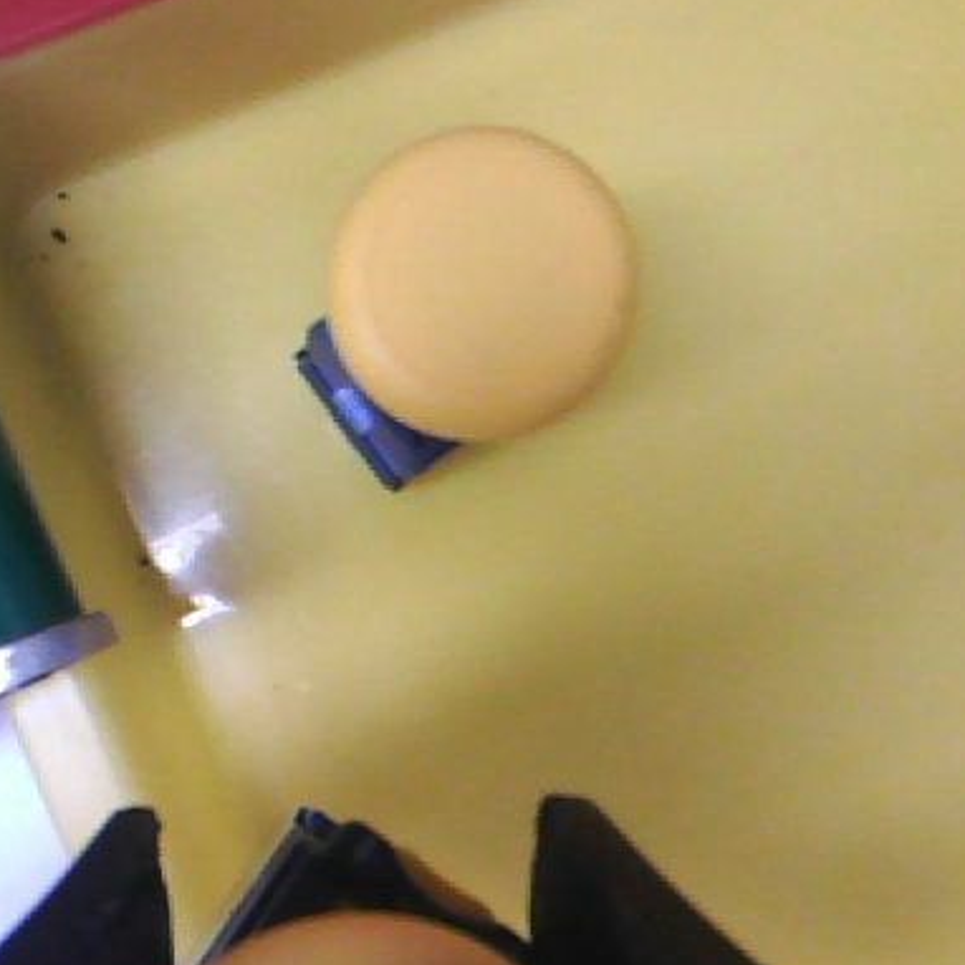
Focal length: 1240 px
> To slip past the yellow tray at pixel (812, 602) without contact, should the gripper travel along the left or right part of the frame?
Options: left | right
left
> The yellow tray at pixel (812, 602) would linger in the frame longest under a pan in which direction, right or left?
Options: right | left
right
